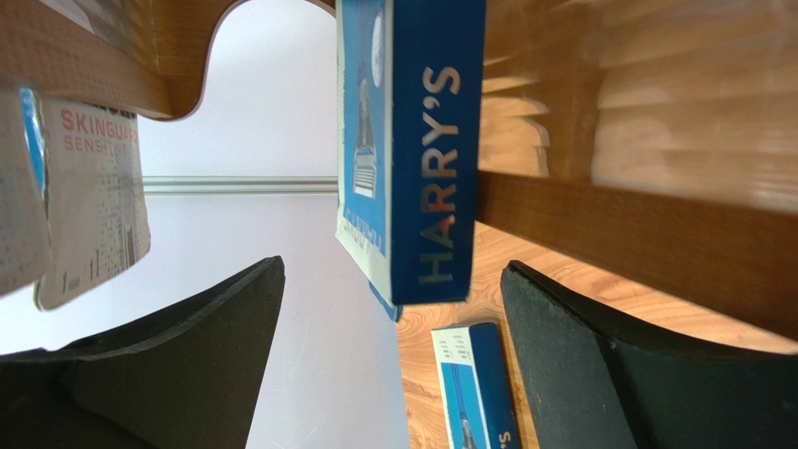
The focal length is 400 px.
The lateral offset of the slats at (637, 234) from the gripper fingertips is 5.5 centimetres to the right.
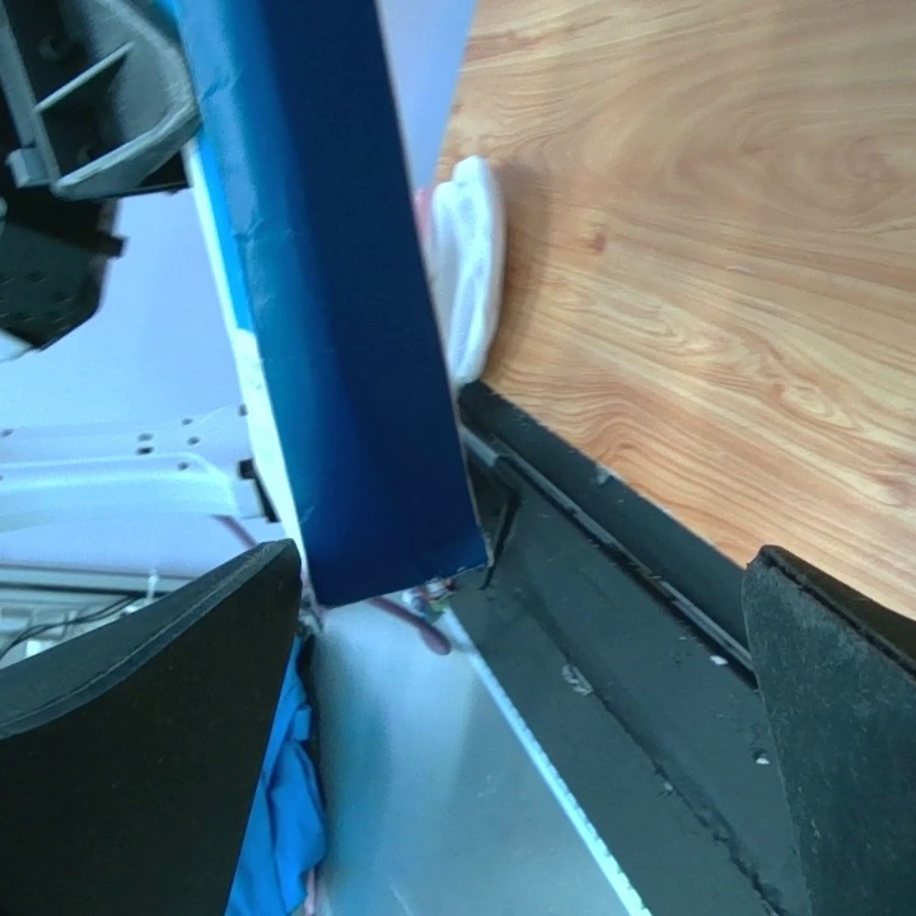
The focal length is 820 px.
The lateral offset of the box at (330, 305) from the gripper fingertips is 3.1 centimetres to the left.
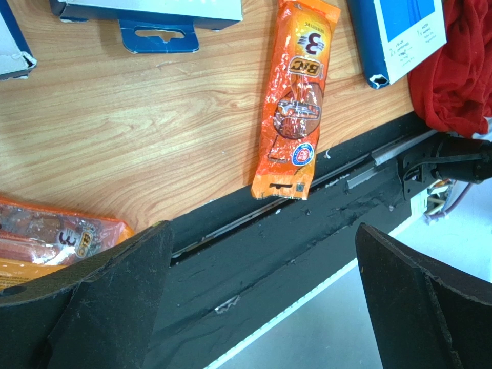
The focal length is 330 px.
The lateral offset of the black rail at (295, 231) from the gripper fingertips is 3.2 centimetres to the right.
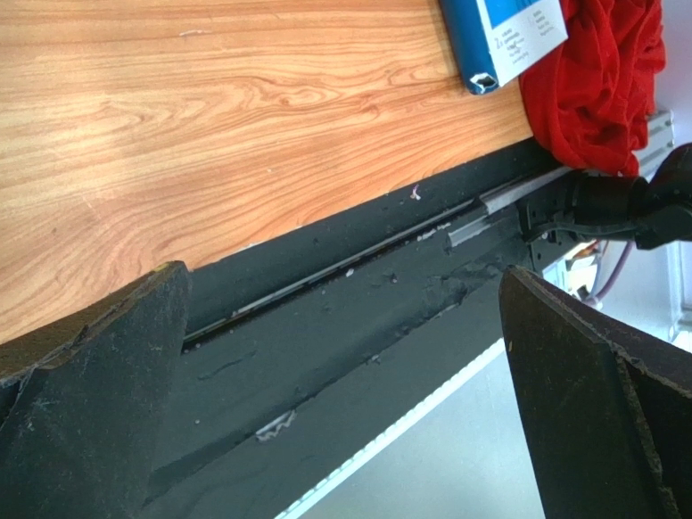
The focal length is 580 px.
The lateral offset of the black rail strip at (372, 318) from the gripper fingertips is 1.6 centimetres to the right.
